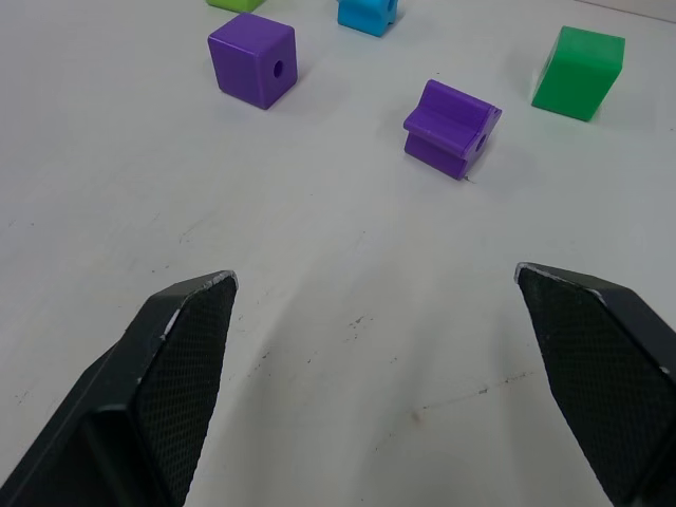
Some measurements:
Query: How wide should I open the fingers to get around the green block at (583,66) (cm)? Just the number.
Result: 3.1
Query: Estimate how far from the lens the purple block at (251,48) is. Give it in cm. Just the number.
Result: 18.6
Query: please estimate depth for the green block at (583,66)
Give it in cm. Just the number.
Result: 19.0
